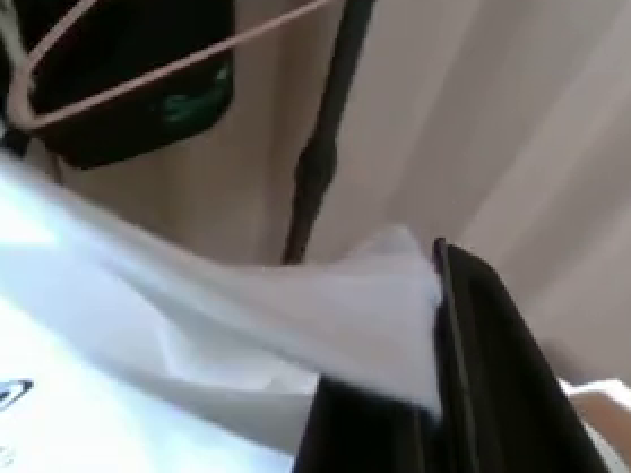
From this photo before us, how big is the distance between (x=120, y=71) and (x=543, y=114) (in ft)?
1.56

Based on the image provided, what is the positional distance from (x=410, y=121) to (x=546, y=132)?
17.6 cm

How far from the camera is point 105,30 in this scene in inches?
26.99

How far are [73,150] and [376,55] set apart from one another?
349 millimetres

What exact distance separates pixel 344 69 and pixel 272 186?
64.8cm

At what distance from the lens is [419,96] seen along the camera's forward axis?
92.5 cm

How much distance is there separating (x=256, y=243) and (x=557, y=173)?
57.0cm

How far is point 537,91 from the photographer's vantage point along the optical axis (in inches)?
33.50

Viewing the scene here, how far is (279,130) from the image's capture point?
106.4 cm

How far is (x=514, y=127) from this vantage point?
2.975 ft

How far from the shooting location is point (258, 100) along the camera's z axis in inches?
40.32

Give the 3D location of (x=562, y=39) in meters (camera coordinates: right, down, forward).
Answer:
(0.261, -0.207, 0.783)

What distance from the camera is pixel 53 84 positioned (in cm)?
69.6

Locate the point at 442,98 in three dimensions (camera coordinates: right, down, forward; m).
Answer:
(0.158, -0.169, 0.922)

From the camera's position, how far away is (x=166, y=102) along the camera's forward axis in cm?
83.1

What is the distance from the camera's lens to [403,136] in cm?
99.8

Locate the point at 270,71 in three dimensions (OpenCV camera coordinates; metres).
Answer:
(-0.056, -0.210, 0.974)
